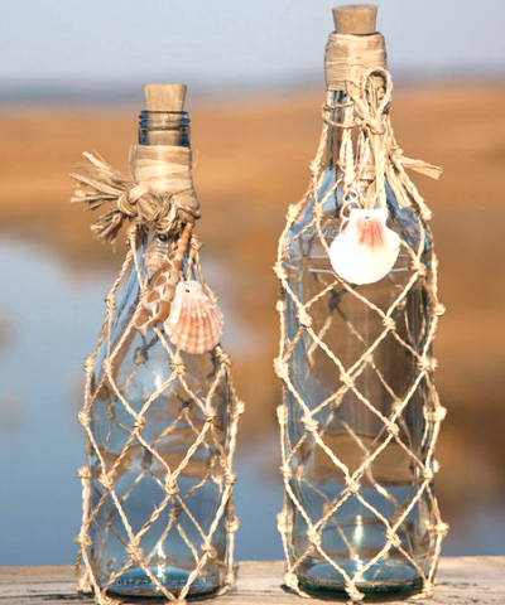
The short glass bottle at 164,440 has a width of 3 inches.
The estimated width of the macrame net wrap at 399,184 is 3 inches.
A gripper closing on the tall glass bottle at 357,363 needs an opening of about 3 inches.
